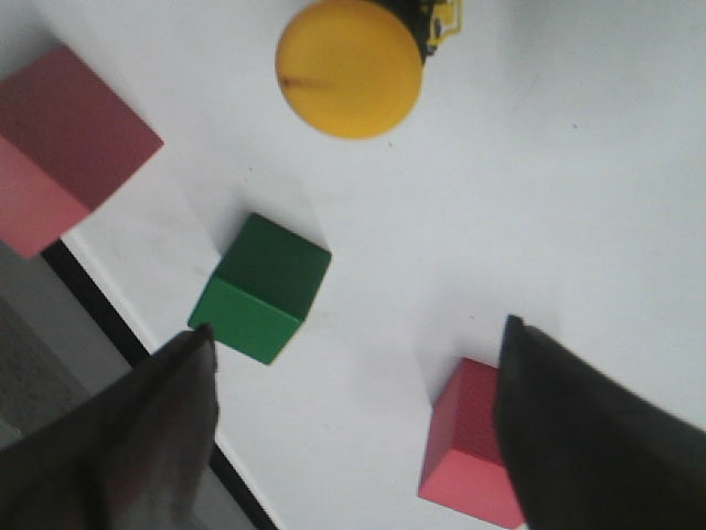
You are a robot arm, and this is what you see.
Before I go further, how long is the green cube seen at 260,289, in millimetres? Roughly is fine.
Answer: about 64 millimetres
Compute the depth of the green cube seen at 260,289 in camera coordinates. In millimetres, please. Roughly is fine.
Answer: about 243 millimetres
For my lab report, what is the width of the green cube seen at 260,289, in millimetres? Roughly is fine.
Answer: about 45 millimetres
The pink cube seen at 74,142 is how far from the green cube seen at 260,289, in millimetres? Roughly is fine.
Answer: about 96 millimetres
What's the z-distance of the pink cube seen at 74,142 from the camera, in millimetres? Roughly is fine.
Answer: about 218 millimetres
